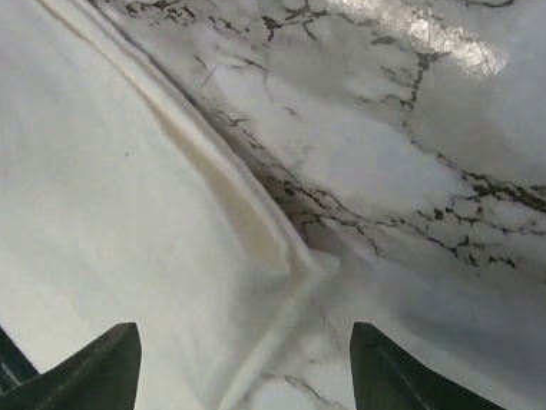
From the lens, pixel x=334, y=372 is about 18.1 centimetres away.
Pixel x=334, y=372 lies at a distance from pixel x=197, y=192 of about 7.4 centimetres.
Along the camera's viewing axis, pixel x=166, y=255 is 21.6 centimetres out.
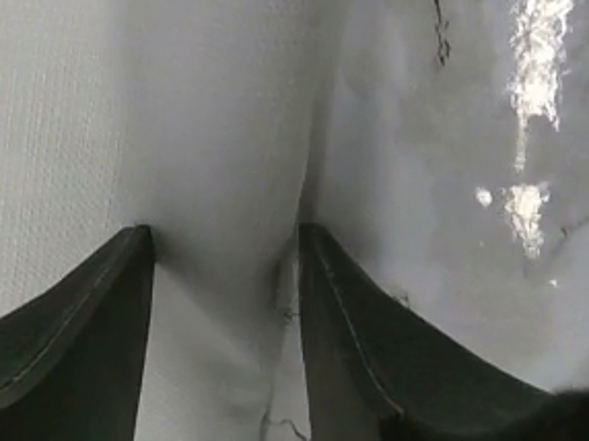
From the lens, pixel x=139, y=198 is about 15.0 centimetres away.
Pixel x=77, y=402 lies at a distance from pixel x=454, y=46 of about 8.3 centimetres.
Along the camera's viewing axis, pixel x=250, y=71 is 13.6 centimetres out.
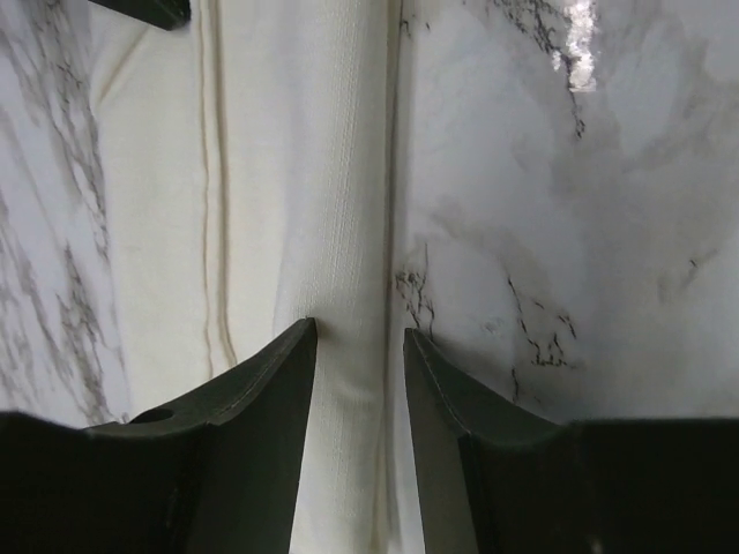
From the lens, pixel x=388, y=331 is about 15.8 centimetres away.
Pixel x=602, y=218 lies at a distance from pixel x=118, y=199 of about 21.3 centimetres.
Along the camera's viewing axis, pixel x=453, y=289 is 14.0 centimetres out.
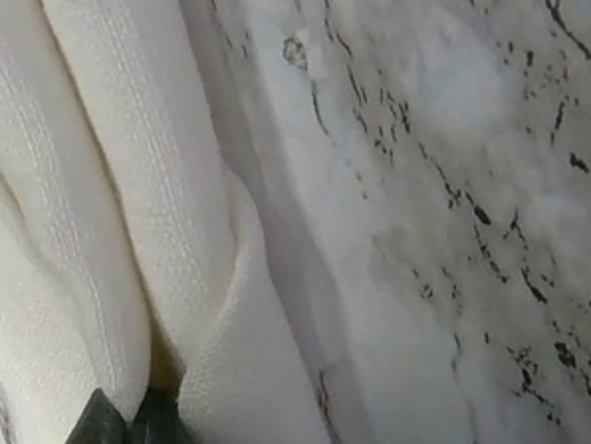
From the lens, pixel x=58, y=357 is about 14.1 centimetres away.
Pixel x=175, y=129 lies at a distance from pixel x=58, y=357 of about 5.4 centimetres.
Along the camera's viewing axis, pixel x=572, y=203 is 9.2 centimetres out.
